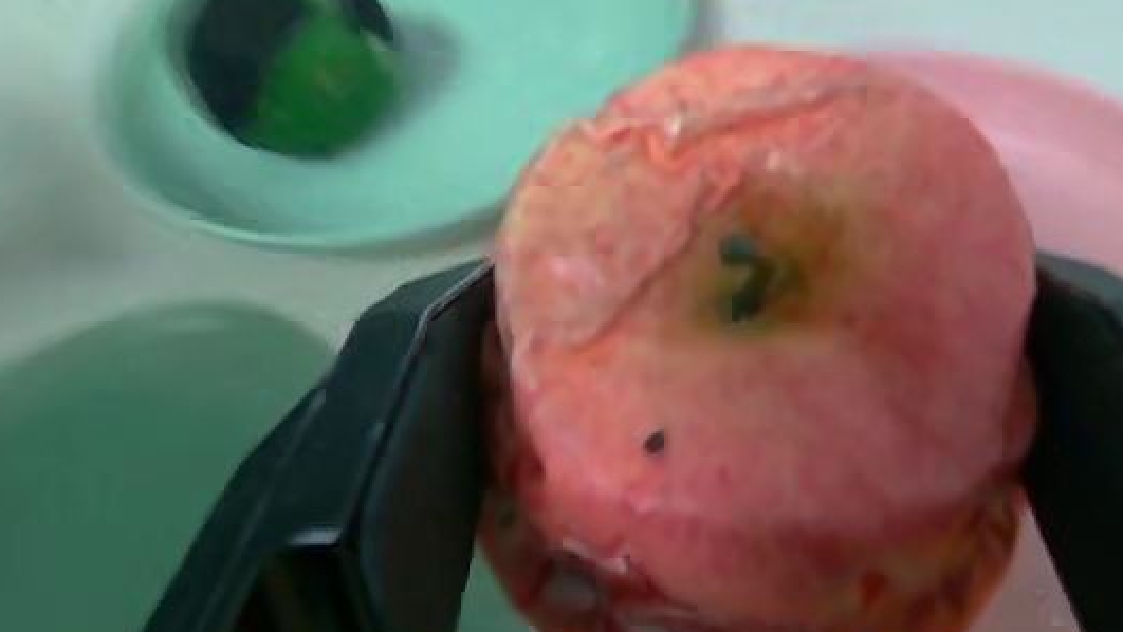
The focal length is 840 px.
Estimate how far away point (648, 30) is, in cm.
27.6
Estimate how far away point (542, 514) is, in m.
0.073
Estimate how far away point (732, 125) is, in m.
0.084
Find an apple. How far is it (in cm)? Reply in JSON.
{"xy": [760, 394], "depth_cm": 7.0}
